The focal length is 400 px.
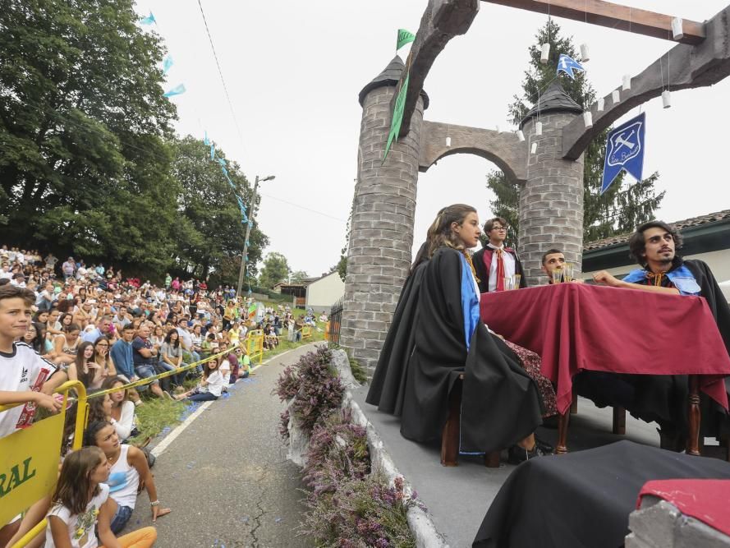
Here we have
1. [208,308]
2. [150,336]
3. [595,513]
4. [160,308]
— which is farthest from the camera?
[208,308]

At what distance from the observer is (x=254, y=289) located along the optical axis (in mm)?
48712

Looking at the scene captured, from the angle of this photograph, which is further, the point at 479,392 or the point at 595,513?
the point at 479,392

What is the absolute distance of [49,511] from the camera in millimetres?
2888

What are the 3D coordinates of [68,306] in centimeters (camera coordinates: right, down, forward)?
(-607, 67, 816)

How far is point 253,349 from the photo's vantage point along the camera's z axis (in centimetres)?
1553

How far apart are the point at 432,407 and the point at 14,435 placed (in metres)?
2.70

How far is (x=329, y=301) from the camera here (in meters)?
54.1

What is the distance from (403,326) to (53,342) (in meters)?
6.57

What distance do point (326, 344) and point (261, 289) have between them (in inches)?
1745

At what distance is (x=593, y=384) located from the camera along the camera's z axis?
3694mm

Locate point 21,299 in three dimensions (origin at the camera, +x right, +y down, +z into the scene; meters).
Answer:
(-2.58, 0.19, 2.99)

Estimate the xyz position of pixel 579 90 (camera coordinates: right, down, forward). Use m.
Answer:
(8.01, -6.85, 15.32)

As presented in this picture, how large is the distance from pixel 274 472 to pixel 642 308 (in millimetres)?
4451

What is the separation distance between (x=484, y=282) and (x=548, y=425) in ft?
5.42

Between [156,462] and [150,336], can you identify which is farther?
[150,336]

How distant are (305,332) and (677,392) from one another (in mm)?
24339

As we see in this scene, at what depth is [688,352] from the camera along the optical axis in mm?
2784

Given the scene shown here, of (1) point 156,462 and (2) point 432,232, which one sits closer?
(2) point 432,232

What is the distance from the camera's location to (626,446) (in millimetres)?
1394

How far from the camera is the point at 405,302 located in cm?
363

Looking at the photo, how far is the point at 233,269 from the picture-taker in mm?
40183

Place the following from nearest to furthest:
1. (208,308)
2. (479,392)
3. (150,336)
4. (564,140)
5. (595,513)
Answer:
(595,513) < (479,392) < (564,140) < (150,336) < (208,308)
